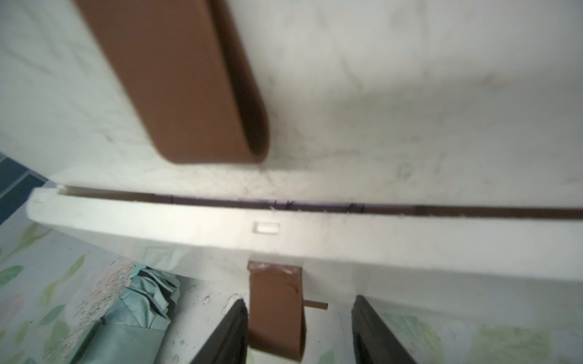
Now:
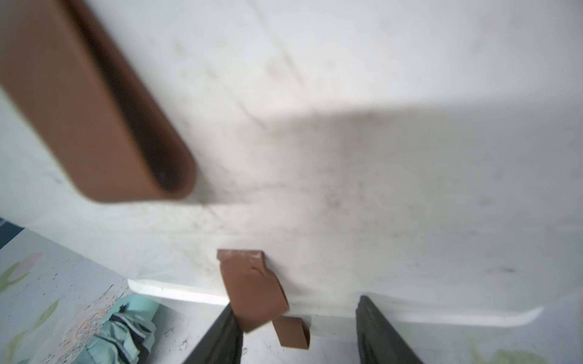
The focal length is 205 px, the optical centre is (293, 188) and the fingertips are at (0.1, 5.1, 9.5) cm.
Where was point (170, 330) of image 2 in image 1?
[193, 286]
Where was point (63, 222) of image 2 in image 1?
[105, 182]
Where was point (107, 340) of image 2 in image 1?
[138, 292]
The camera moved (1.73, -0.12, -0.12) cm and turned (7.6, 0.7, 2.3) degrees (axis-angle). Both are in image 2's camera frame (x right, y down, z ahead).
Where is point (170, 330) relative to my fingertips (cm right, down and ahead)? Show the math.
Same point in image 1: (193, 286)
Lens distortion: small
Corrected for the turn = (193, 286) rotated by (-7.6, -0.7, -2.3) degrees = (187, 327)
Shift in x = 187 − 170 = 17 px
Pixels from centre = 187 − 293 = -106 px
Depth = (focal length × move right − pixels from centre × move ahead) ÷ shift = (205 × 1.73 − (-106) × (-0.12)) ÷ 17 = (354.65 − 12.72) ÷ 17 = 341.93 ÷ 17 = 20.1 cm
Right of the camera ≈ -12.2 cm
Down from the camera ≈ 13.0 cm
Offset = (right, down, depth) − fingertips = (-12.2, 13.0, 20.1) − (0.1, 5.1, 9.5) = (-12.3, 7.9, 10.6) cm
If I closed now, would that point be between the fingertips? no
